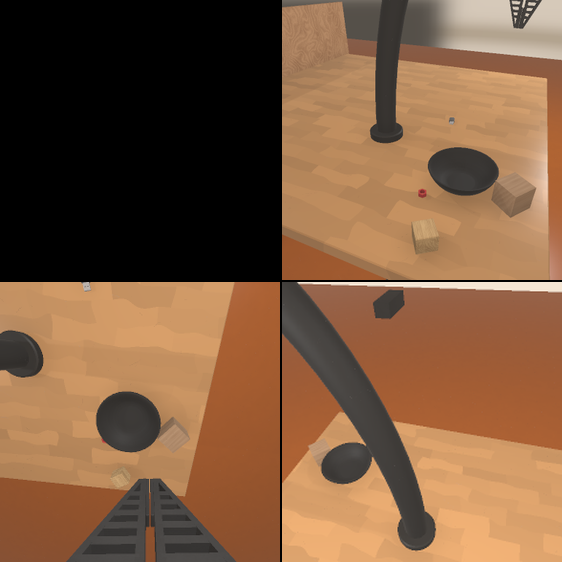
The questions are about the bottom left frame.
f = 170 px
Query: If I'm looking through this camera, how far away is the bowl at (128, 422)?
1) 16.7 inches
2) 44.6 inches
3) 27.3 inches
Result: 1) 16.7 inches
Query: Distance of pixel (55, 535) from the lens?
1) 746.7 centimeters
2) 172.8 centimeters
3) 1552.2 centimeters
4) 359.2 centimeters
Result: 2) 172.8 centimeters
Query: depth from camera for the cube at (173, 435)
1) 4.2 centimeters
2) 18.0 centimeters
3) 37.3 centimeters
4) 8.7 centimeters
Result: 3) 37.3 centimeters
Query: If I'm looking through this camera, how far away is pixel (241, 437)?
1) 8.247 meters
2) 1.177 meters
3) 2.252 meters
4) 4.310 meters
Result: 2) 1.177 meters
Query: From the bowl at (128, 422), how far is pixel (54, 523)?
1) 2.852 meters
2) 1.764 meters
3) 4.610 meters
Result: 2) 1.764 meters
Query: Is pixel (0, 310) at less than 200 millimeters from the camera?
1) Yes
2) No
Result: 2) No
